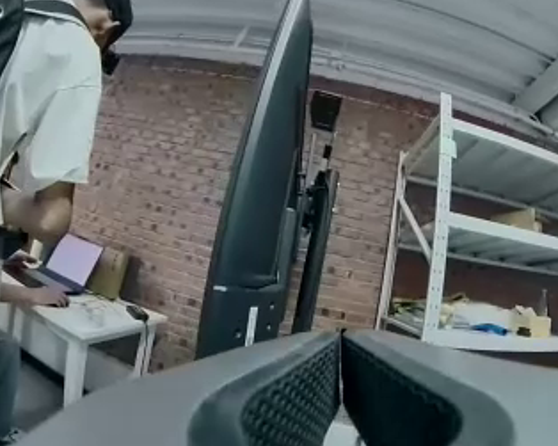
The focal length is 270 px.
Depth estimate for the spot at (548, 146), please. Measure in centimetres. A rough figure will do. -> Looks like 144 centimetres.
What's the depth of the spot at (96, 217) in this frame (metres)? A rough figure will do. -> It's roughly 1.73 metres from the lens.
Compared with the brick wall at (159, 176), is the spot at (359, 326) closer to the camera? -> Yes.
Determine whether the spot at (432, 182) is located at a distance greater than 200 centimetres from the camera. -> No.
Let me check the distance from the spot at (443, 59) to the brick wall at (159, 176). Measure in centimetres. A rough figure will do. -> Approximately 223 centimetres.
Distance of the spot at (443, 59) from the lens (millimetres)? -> Close to 1566 millimetres.
